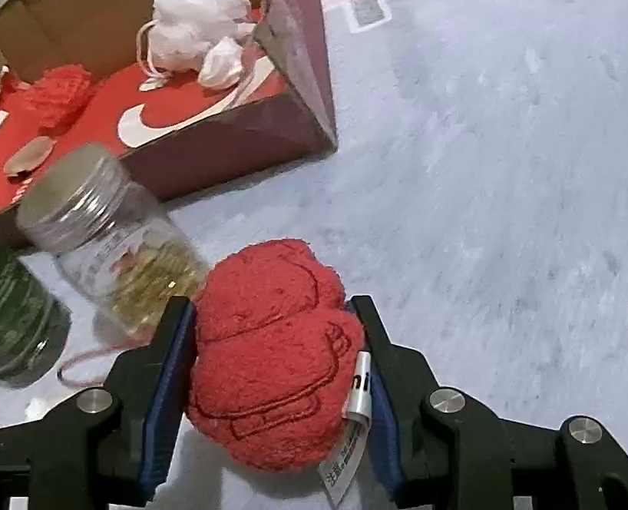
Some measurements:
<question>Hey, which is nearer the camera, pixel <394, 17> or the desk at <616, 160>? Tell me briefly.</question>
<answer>The desk at <616, 160> is closest.</answer>
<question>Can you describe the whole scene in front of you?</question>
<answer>My black gripper is holding a soft red plush object with a white tag over a pale, bluish-grey surface. To the left are a clear jar with golden contents and part of a dark green container. Behind them is an open box with a red and white interior that holds a white bundle and a few other small things.</answer>
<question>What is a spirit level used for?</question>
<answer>It is used to check whether a surface is perfectly horizontal or vertical.</answer>
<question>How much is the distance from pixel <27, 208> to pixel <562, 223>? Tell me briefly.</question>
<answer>Estimated: 17.9 cm.</answer>
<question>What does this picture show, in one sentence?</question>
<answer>It shows a robot gripper holding a fuzzy red item above a light-coloured surface, with jars and an open box nearby.</answer>
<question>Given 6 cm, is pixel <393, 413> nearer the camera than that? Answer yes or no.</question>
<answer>no</answer>
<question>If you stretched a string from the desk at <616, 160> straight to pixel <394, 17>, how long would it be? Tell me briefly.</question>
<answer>approx 19.2 cm</answer>
